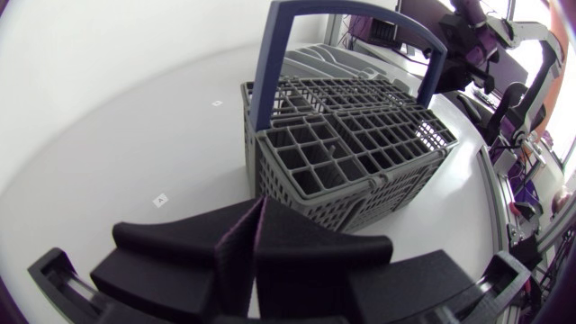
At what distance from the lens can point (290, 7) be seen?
117 mm

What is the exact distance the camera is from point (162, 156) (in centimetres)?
27.2

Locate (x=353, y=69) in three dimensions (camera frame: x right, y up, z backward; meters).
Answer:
(0.228, 0.239, -0.573)

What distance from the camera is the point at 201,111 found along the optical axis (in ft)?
1.205

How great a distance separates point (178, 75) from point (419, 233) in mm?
632

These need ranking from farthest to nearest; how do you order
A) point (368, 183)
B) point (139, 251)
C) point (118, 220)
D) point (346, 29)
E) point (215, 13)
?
point (346, 29), point (215, 13), point (118, 220), point (368, 183), point (139, 251)

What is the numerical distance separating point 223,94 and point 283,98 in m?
0.264

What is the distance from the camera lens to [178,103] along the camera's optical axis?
0.381m

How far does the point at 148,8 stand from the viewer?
35.7cm

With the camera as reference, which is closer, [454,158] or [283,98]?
[283,98]

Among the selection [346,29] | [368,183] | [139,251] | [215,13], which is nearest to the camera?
[139,251]

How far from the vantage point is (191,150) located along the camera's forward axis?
0.947ft

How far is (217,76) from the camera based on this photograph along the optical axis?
0.489m

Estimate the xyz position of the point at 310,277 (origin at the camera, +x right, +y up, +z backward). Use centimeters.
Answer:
(0.7, -3.1, -4.1)

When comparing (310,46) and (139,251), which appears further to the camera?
(310,46)

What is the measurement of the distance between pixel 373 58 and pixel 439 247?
2.946 ft

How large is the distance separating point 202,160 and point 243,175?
0.066 metres

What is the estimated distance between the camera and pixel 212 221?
6.2cm

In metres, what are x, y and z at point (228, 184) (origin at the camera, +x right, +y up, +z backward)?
(-0.066, -0.047, -0.252)

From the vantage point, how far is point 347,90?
22.7cm

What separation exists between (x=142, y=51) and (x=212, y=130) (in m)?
0.354

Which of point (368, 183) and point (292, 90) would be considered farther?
point (292, 90)

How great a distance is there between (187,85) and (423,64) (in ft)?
4.877
